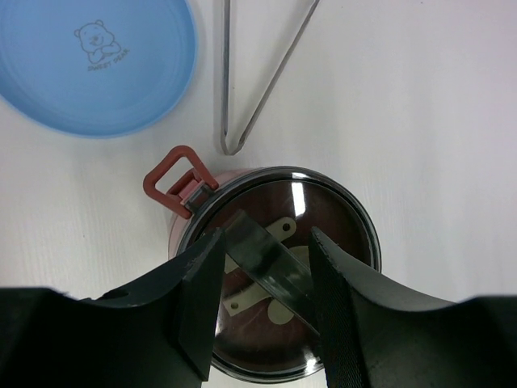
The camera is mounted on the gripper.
forward gripper travel left to the light-blue plate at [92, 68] (centimetres)	21.8
the lid at [264, 343] camera depth (centimetres)	20.4
required lateral move for the light-blue plate	left
